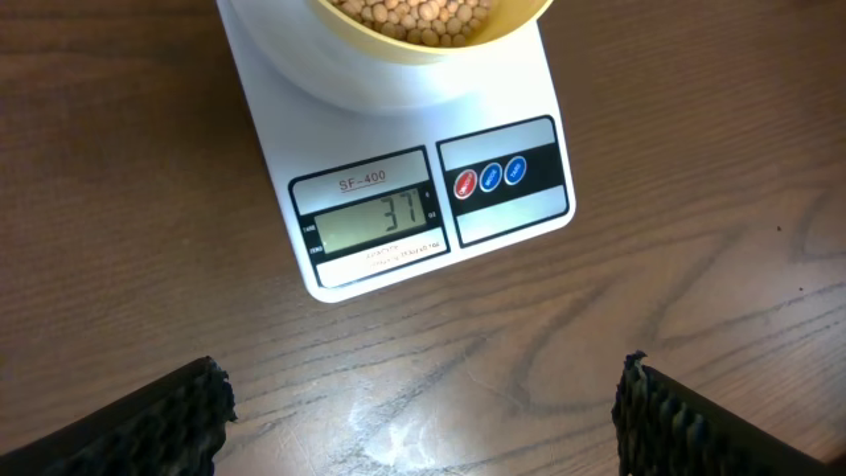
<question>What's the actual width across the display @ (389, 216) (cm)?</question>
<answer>approximately 1.8cm</answer>
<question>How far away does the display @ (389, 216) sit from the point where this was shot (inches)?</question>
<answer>approximately 8.3in</answer>
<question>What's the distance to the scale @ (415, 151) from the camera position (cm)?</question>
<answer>approximately 20.9cm</answer>
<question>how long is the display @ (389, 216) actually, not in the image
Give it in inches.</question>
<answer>approximately 2.0in</answer>
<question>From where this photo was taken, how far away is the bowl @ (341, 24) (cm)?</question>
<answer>approximately 14.1cm</answer>
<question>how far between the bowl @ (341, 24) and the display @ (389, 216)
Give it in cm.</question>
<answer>approximately 9.2cm</answer>
